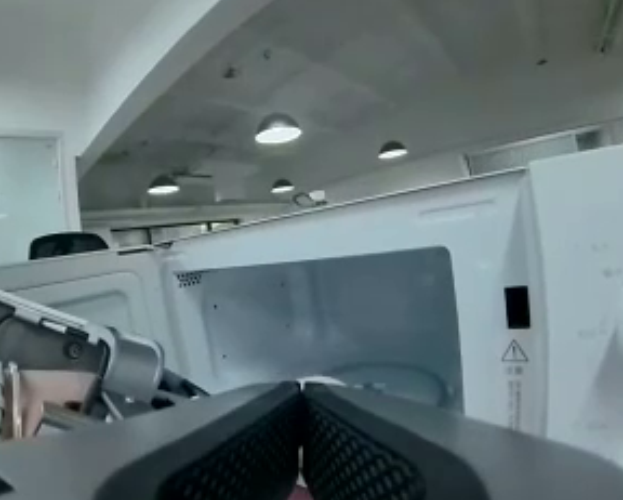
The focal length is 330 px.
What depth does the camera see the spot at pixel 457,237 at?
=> 165 mm
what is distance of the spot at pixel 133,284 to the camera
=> 307 mm
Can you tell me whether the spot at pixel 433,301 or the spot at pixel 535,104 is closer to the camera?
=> the spot at pixel 433,301
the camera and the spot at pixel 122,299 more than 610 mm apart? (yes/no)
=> no
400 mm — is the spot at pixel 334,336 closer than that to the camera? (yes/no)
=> no
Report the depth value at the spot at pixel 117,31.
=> 2151 mm
